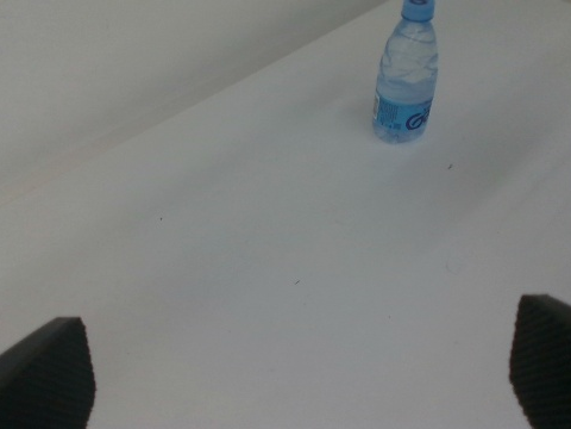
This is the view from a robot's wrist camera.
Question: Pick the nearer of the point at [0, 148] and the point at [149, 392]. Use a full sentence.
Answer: In the depth comparison of the point at [0, 148] and the point at [149, 392], the closer one is the point at [149, 392].

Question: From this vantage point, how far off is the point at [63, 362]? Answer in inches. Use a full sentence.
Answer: From the lens, the point at [63, 362] is about 4.2 in away.

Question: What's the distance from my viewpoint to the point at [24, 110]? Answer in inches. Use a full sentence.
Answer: The camera is separated from the point at [24, 110] by 23.8 in.

